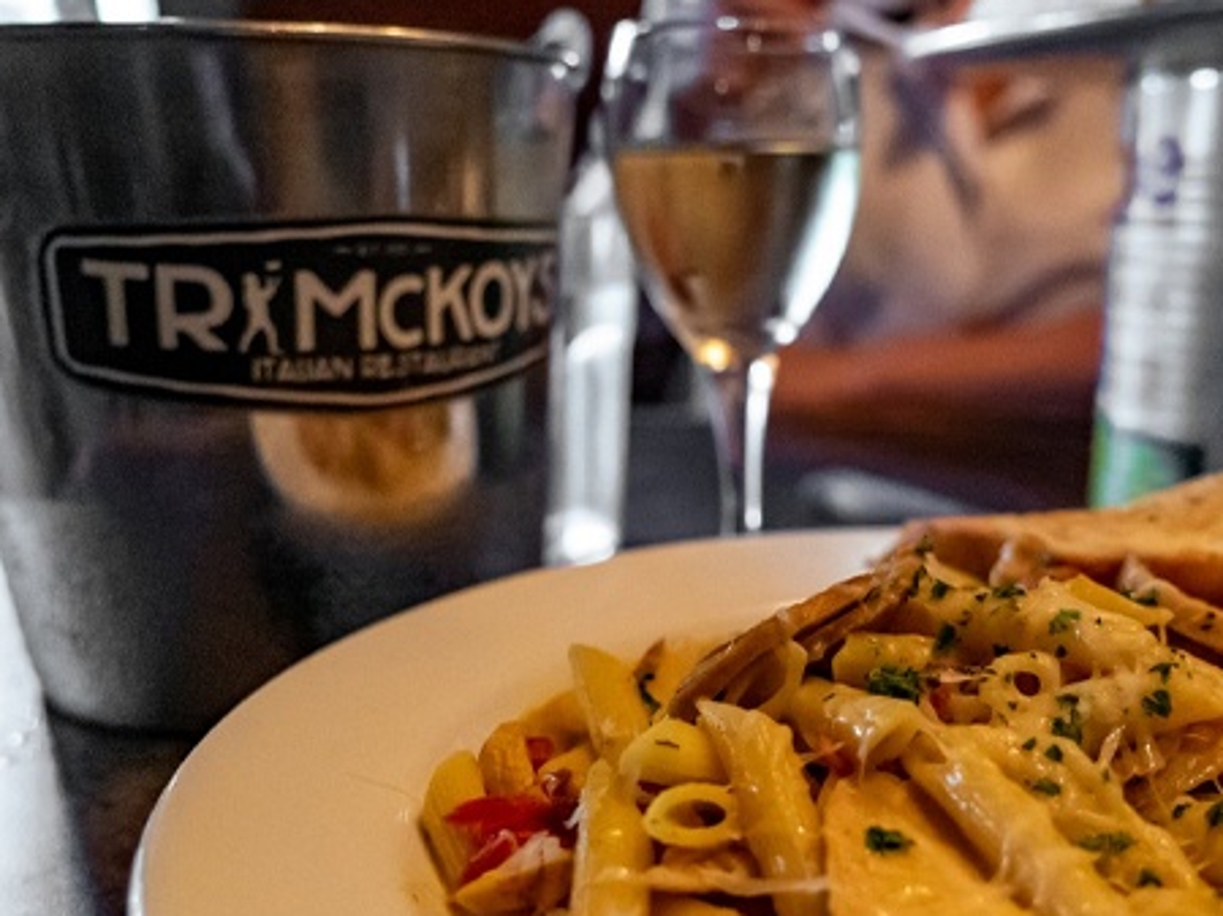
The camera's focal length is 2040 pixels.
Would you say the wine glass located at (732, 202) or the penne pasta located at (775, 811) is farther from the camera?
The wine glass is deeper.
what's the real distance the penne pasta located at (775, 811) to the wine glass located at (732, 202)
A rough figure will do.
Around 22 centimeters, point to point.
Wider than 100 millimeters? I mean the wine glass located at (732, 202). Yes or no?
No
